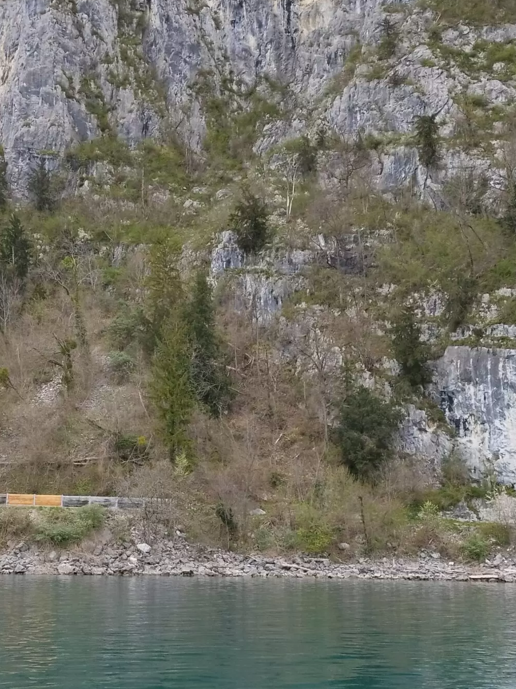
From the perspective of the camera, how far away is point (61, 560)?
36521 millimetres

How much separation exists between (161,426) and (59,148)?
38.5m

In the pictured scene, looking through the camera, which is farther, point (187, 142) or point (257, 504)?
point (187, 142)

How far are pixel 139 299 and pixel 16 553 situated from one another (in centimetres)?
2295

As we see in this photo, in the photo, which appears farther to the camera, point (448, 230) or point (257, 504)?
point (448, 230)

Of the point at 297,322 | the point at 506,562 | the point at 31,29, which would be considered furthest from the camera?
the point at 31,29

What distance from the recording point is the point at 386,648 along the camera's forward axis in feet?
55.3

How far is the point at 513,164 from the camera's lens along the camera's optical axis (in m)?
57.6

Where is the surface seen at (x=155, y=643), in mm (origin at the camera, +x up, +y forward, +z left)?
(-5960, 17151, 2046)

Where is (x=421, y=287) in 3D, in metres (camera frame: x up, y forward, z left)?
(3.27, 51.05, -9.47)

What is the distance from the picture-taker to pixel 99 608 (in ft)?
76.7

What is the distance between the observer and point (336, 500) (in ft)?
132

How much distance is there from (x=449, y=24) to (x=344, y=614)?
195 ft

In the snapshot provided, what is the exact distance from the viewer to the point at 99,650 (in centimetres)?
1625

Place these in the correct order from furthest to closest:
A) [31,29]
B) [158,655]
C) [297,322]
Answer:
[31,29] > [297,322] > [158,655]

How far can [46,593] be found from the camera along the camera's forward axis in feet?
89.0

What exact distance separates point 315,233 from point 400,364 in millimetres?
15039

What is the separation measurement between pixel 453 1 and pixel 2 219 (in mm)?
40065

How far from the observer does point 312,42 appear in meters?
80.6

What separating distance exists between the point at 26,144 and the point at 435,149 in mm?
34575

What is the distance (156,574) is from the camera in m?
34.9

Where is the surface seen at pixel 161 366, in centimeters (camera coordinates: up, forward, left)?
(-118, 4567, 507)
